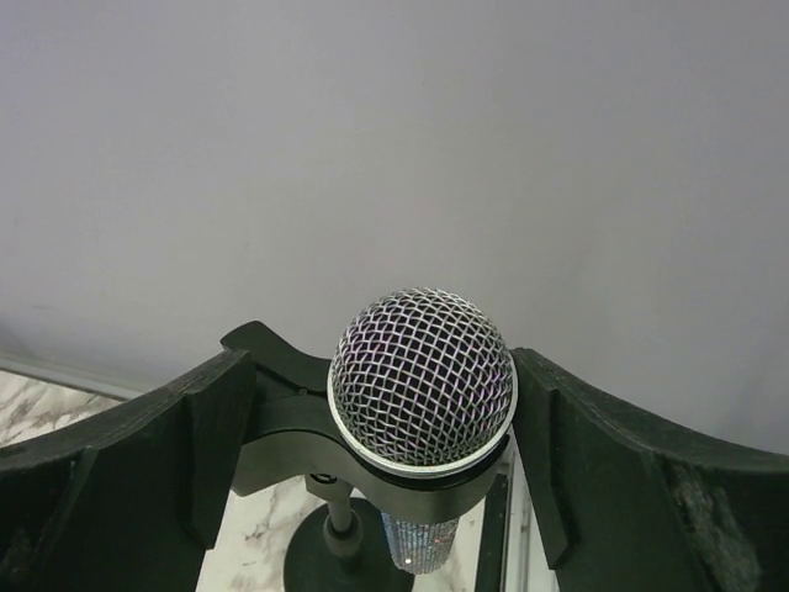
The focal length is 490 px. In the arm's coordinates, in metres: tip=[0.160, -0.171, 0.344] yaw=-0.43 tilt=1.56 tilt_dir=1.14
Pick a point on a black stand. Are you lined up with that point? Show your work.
Black stand: at (311, 566)
Spot straight below the gripper: (378, 362)
Error right in the image ~ -0.055 m
Error up in the image ~ 0.001 m
Image right, in the arm's axes = (cos(yaw), sin(yaw)) = (cos(-0.43), sin(-0.43)) = (0.909, -0.417)
Image up, in the arm's axes = (-sin(yaw), cos(yaw)) = (0.417, 0.909)
Move = error right * image right + error up * image up = -0.055 * (0.909, -0.417) + 0.001 * (0.417, 0.909) = (-0.050, 0.024) m
Target = tip + move = (0.160, -0.171) + (-0.050, 0.024) = (0.110, -0.147) m
Length of the move = sqrt((-0.050)**2 + 0.024**2) = 0.055 m
Lined up (within 0.02 m)? 0.055 >= 0.02, so no
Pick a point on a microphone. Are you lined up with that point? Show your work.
Microphone: at (423, 385)
Spot straight below the gripper: (378, 362)
Error right in the image ~ 0.012 m
Error up in the image ~ -0.023 m
Image right, in the arm's axes = (cos(yaw), sin(yaw)) = (cos(-0.43), sin(-0.43)) = (0.909, -0.417)
Image up, in the arm's axes = (-sin(yaw), cos(yaw)) = (0.417, 0.909)
Move = error right * image right + error up * image up = 0.012 * (0.909, -0.417) + (-0.023) * (0.417, 0.909) = (0.001, -0.026) m
Target = tip + move = (0.160, -0.171) + (0.001, -0.026) = (0.161, -0.197) m
Length of the move = sqrt(0.001**2 + (-0.026)**2) = 0.026 m
Lined up (within 0.02 m)? 0.026 >= 0.02, so no
